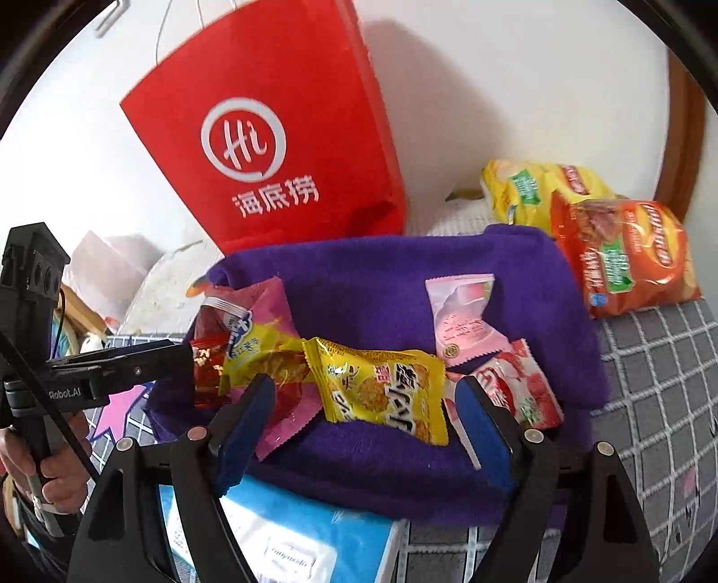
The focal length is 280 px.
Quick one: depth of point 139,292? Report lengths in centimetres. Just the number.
40.6
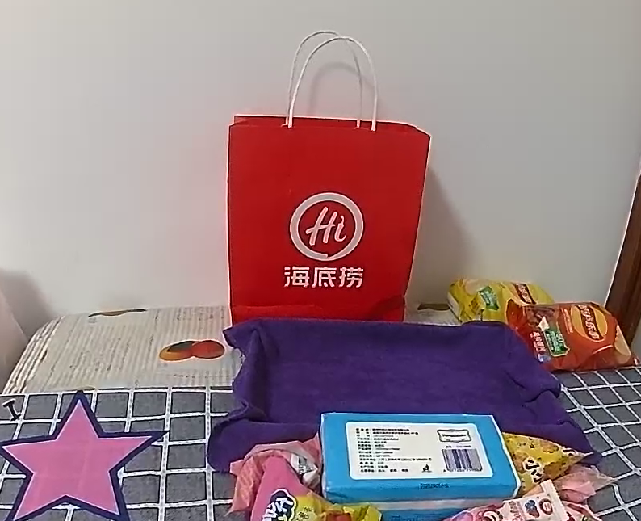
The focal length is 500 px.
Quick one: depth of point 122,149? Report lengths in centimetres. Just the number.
62.7
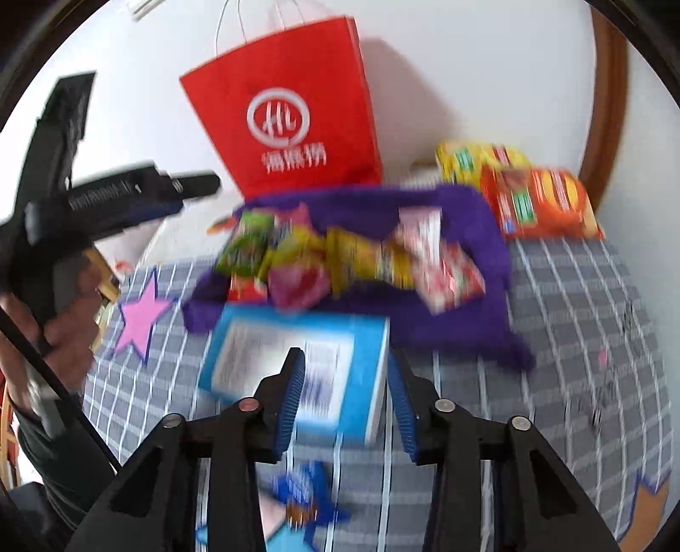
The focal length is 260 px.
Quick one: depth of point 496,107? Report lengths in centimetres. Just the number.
31.8
